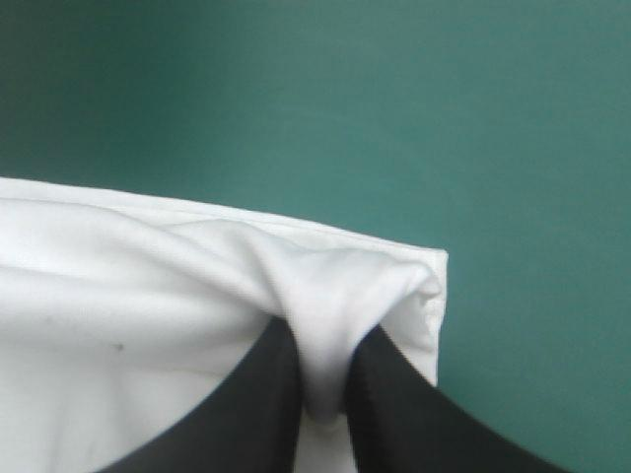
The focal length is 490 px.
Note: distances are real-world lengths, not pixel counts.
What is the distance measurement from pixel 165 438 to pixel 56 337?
0.089 meters

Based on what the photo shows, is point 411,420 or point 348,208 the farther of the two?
point 348,208

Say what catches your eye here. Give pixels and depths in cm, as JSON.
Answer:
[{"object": "T-shirt", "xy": [128, 286], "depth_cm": 13.5}]

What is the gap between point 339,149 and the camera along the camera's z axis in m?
0.179

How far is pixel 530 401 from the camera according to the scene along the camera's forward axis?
165 mm

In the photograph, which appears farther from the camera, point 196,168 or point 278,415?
point 196,168

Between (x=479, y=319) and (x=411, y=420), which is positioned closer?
(x=411, y=420)

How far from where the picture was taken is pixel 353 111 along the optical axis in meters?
0.182

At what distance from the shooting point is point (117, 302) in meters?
0.134

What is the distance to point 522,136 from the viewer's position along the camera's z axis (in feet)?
0.596

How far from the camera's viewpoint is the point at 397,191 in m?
0.177

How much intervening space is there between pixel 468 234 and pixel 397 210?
0.027 metres

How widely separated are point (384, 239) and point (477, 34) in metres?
0.088

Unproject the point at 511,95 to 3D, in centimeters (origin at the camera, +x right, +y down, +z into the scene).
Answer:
(7.4, -4.5, 18.4)

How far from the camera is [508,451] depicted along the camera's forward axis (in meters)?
0.064

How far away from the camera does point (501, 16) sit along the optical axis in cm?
19.0

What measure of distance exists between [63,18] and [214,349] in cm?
13.9

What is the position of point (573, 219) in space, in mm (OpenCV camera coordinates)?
(93, 2, 177)
